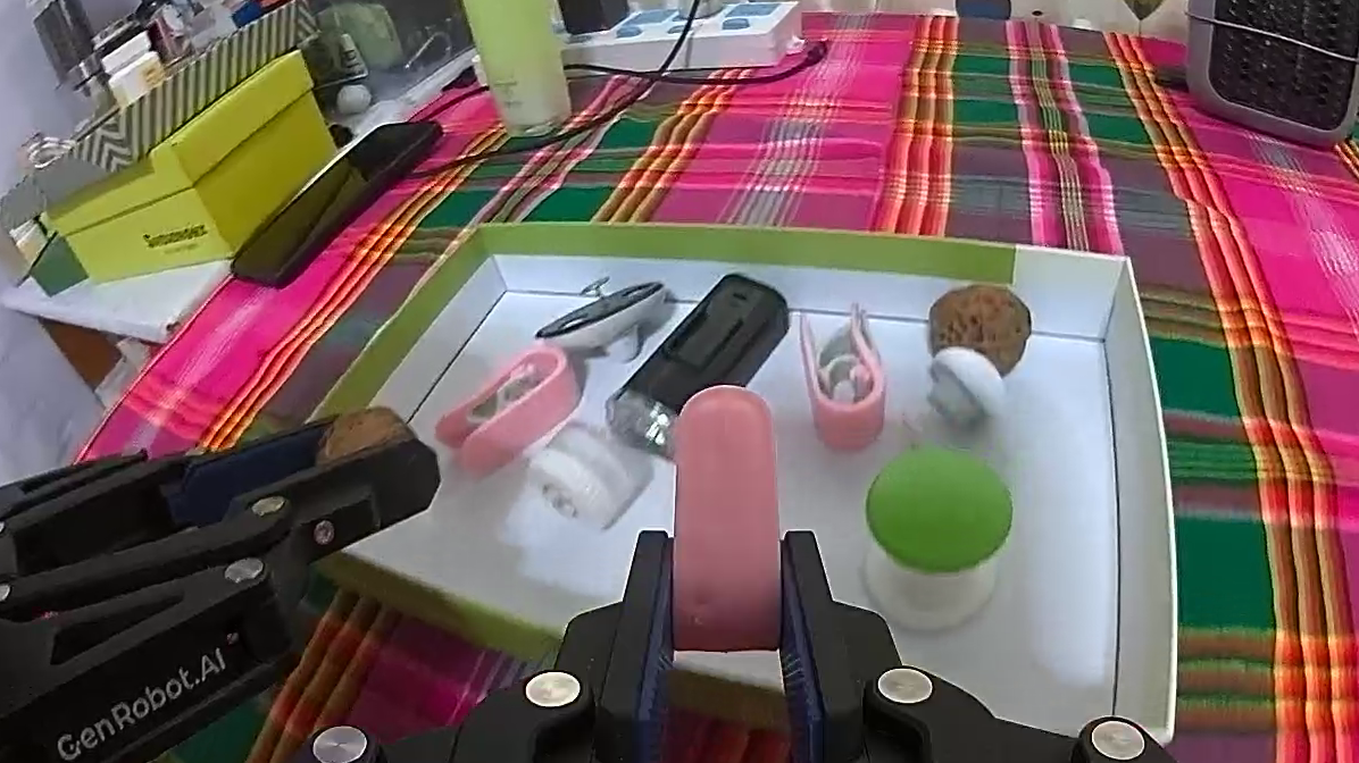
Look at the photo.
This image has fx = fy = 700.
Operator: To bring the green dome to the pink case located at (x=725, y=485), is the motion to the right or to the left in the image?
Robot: left
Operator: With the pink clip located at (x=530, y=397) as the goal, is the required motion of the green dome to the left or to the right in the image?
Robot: left
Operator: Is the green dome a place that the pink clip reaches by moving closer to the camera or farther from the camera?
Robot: closer
